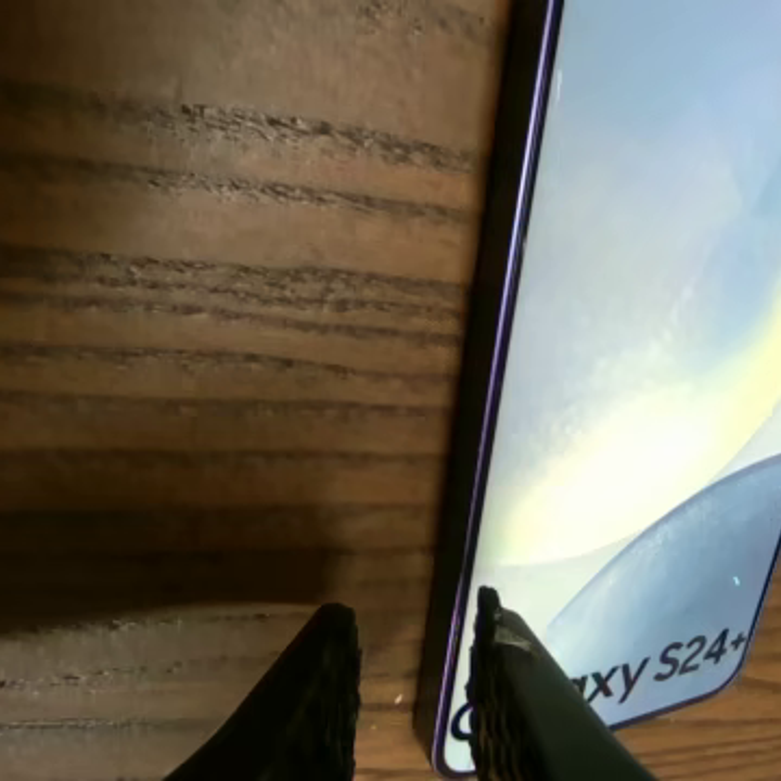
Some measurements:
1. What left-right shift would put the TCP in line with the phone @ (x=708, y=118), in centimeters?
right: 4.0 cm
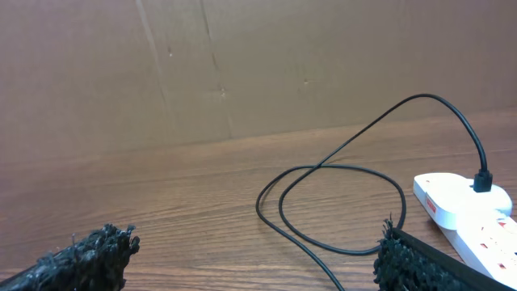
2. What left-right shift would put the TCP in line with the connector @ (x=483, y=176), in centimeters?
right: 23.0 cm
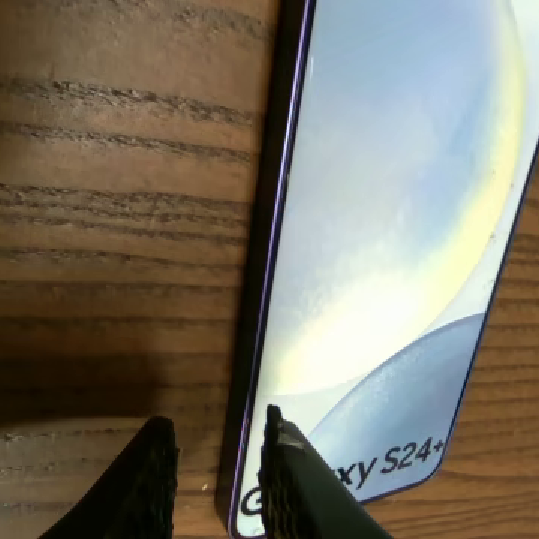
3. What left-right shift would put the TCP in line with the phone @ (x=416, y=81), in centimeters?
right: 3.9 cm
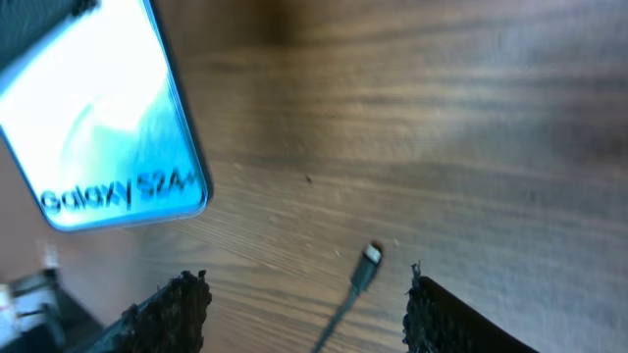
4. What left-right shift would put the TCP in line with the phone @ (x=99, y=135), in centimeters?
left: 8.0 cm
